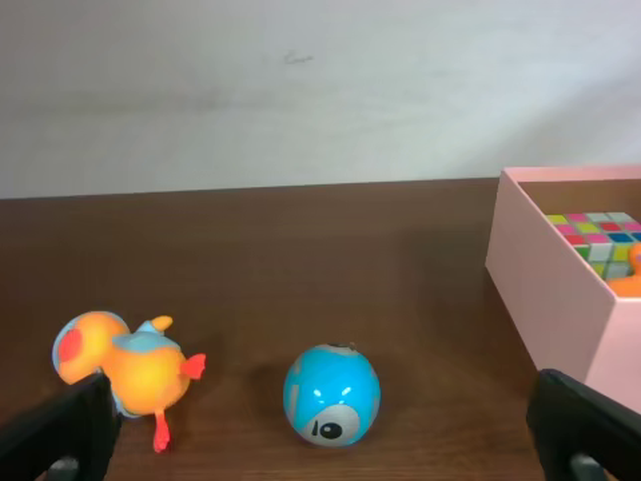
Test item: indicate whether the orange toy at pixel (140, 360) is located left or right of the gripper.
Left.
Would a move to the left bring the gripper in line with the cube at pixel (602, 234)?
Nope.
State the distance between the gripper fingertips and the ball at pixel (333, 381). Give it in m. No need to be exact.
Approx. 0.16 m.
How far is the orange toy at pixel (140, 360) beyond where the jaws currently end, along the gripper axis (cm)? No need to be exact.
Approx. 14 cm.
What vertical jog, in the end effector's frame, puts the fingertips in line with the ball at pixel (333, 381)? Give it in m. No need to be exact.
0.11 m down.
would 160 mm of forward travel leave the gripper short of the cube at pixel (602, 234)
Yep.
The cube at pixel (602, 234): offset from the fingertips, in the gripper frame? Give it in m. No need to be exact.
0.23 m right, 0.08 m down, 0.25 m forward.
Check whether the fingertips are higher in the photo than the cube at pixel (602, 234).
Nope.
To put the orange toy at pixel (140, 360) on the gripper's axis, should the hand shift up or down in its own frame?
Down.
